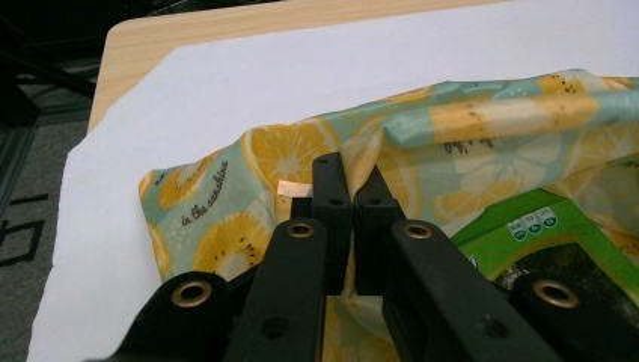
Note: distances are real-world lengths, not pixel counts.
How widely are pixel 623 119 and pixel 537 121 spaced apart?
4.4cm

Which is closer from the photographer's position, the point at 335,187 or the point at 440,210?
the point at 335,187

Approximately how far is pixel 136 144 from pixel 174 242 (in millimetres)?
109

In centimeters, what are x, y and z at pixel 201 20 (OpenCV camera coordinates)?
(-12.3, -16.7, 33.8)

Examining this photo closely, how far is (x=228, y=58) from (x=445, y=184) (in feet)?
0.708

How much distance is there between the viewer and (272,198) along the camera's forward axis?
0.401 ft

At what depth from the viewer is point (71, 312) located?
0.509 feet

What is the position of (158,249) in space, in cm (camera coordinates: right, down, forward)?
(-7.0, 3.0, 14.2)

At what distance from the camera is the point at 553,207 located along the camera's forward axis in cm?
16.4

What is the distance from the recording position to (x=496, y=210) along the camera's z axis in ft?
0.531

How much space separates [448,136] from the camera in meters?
0.107

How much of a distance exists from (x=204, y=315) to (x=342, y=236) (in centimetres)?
3.9

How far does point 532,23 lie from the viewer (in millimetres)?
307

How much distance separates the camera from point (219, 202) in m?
0.137

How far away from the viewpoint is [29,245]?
2.862 feet

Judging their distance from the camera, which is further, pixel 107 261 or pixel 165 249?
pixel 107 261

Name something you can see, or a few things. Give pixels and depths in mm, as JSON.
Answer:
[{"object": "packet", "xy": [550, 233], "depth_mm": 158}, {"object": "bag", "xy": [272, 162], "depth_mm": 140}]

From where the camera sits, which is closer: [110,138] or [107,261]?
[107,261]
